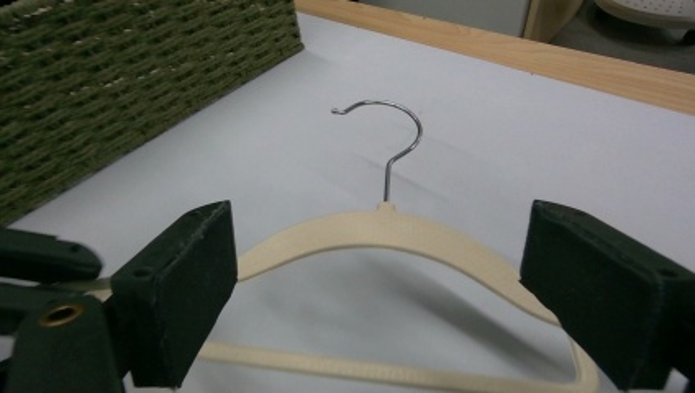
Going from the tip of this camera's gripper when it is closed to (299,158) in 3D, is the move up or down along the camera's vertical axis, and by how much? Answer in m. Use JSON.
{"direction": "up", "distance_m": 0.035}

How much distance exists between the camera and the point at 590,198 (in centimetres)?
21.0

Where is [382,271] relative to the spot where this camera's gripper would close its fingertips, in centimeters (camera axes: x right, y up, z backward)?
(1.1, -3.5, -8.3)

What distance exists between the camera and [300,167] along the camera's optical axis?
10.30 inches

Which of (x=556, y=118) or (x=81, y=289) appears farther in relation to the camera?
(x=556, y=118)

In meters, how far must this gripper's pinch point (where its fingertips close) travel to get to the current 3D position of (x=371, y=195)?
0.123

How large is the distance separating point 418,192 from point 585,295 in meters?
0.155

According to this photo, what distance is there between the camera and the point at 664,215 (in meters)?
0.196

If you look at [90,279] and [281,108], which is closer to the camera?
[90,279]

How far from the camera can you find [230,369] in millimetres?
172

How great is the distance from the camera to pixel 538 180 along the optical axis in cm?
22.4

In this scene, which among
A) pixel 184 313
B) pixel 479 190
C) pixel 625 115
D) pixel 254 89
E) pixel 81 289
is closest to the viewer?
pixel 184 313

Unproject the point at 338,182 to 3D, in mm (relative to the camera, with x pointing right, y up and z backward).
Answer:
(-6, 9, -246)

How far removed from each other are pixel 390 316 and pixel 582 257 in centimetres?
11.5

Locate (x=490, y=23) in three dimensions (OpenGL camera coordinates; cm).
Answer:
(52.9, 63.4, -130.1)

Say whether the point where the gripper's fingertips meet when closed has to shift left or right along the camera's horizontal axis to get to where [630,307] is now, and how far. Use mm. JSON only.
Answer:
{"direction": "right", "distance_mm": 45}

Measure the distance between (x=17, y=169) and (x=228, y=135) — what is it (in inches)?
5.74

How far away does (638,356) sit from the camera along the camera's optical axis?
66mm

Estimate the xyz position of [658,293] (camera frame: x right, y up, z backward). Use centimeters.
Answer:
(5.5, -1.7, -6.2)

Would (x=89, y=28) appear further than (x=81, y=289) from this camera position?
Yes

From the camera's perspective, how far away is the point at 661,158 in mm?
223

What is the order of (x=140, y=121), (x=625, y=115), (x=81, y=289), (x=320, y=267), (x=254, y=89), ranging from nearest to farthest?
(x=81, y=289), (x=320, y=267), (x=625, y=115), (x=140, y=121), (x=254, y=89)

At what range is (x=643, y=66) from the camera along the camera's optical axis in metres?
0.319

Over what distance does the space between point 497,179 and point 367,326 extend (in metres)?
0.127

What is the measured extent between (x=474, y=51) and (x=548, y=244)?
0.340m

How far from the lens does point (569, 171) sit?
22.6cm

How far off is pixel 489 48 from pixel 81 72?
14.52 inches
